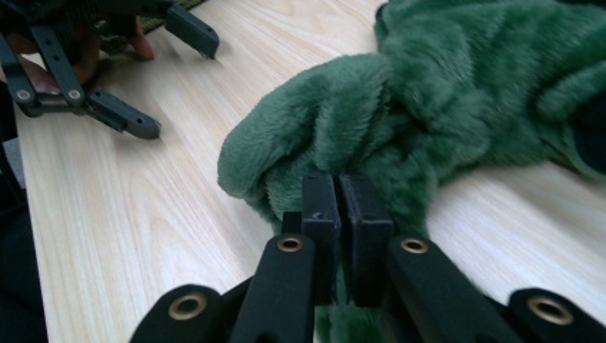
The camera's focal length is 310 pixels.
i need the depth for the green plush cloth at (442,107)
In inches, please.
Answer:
The depth is 5.1 inches.
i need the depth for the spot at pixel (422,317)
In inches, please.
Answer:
The depth is 2.0 inches.
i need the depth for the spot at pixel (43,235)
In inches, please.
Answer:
The depth is 7.5 inches.
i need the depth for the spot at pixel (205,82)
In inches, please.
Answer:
The depth is 9.3 inches.
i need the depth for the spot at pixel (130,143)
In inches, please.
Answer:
The depth is 8.6 inches.
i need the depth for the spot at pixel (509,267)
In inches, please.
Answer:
The depth is 5.0 inches.
